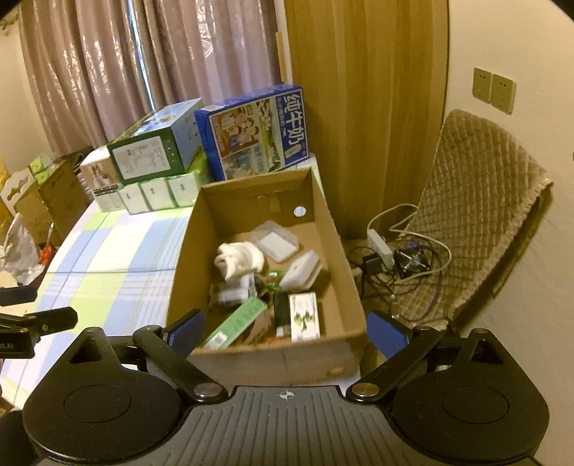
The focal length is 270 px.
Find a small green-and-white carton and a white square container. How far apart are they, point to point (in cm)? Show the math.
Small green-and-white carton: at (305, 321), depth ~ 37.5 cm
White square container: at (301, 271), depth ~ 40.5 cm
Difference in the image plane ~ 7.0 cm
Depth difference = 40.5 - 37.5 = 3.0 cm
Distance = sqrt(difference in the image plane**2 + depth difference**2) = sqrt(7.0**2 + 3.0**2) = 7.6 cm
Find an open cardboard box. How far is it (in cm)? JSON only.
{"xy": [187, 250], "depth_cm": 37.8}
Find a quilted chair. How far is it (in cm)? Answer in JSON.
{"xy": [477, 200], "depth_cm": 55.9}
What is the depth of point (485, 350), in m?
0.068
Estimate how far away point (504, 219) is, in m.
0.455
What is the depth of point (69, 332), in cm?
41.6
